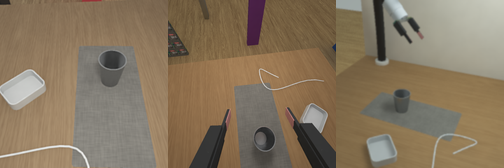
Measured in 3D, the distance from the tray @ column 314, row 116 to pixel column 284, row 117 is 0.15 metres.
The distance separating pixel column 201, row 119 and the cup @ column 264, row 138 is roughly 0.30 metres.
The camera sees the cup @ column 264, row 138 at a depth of 0.45 metres.
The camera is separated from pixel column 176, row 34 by 1.28 metres.
